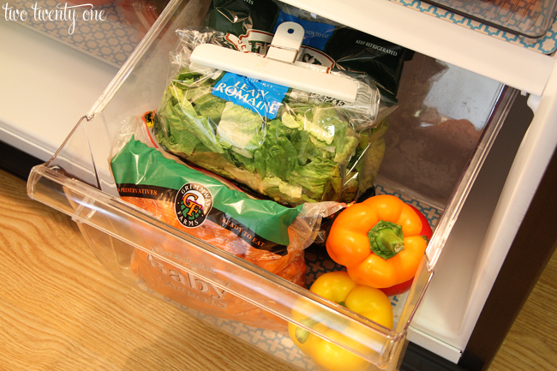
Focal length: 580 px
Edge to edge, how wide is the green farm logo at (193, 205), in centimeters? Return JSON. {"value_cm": 3.1}
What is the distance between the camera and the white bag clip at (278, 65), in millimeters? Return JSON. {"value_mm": 506}
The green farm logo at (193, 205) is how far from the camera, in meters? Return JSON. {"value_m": 0.494}
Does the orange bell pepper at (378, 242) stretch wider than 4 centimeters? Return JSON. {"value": true}
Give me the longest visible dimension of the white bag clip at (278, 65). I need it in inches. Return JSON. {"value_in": 5.6}
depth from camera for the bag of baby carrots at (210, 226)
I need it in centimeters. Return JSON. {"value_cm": 49.4}
